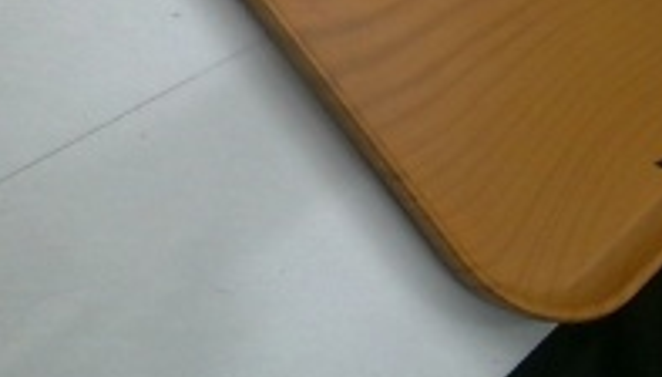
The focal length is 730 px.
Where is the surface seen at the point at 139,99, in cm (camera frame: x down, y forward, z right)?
(-2.3, 18.2, -4.9)

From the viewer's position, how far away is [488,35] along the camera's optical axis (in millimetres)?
222

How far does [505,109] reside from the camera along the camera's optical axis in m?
0.214

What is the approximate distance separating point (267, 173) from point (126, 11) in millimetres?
58

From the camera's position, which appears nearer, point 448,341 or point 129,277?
point 129,277

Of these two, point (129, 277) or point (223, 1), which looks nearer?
point (129, 277)

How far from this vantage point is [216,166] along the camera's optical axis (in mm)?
183

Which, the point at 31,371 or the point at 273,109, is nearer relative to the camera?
the point at 31,371

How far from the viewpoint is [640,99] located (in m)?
0.233

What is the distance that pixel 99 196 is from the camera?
17.0 cm

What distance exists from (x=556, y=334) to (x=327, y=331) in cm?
6.3

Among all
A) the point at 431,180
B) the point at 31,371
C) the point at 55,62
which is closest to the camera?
the point at 31,371

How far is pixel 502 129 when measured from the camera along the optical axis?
8.33 inches

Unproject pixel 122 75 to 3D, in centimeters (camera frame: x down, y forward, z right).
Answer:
(-2.9, 18.2, -5.4)

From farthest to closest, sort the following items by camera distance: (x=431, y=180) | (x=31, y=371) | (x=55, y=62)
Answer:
(x=431, y=180) → (x=55, y=62) → (x=31, y=371)

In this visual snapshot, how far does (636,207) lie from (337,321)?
98mm

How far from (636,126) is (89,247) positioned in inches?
6.46

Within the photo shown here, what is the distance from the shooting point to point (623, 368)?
0.207 m

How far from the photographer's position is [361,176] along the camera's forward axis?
0.643ft

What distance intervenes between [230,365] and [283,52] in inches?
3.30

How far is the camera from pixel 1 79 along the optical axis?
171mm

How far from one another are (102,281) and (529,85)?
134 mm

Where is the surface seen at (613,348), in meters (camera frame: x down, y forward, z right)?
(0.042, 0.207, 0.075)
